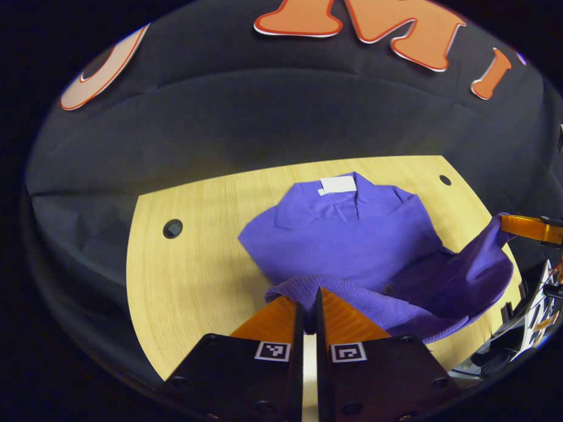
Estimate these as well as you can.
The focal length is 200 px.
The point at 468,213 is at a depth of 17.0 in.
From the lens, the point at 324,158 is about 19.8 in away.
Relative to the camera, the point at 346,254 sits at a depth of 15.2 in.
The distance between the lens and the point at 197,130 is 12.6 in.
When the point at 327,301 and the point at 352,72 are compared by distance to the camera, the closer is the point at 327,301.
